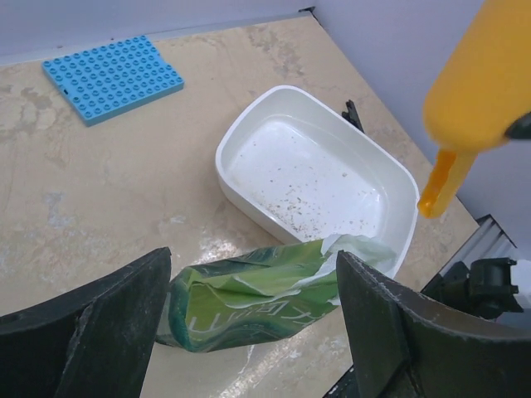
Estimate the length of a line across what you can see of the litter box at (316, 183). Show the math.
True span: about 36.3 cm
Endpoints: (235, 122), (407, 251)
Apparent span = sqrt((407 - 235)^2 + (251 - 122)^2) = 215 px
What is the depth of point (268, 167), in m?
0.61
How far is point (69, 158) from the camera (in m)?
0.49
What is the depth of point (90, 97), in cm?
52.2
